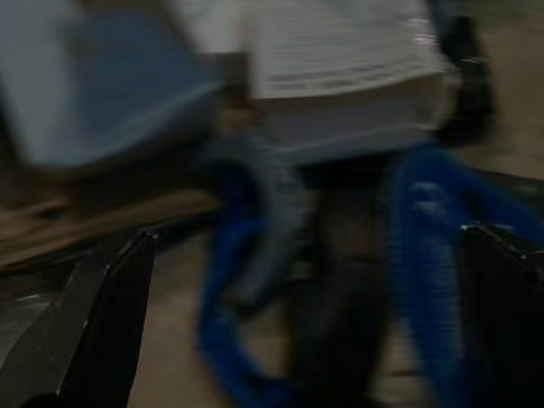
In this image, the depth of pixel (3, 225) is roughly 0.185 meters.
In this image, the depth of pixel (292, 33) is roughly 0.208 meters.
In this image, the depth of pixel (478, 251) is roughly 0.102 meters.
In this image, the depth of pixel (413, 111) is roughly 0.192 meters.
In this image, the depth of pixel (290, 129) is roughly 0.196 meters.
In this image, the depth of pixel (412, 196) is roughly 0.125 meters.
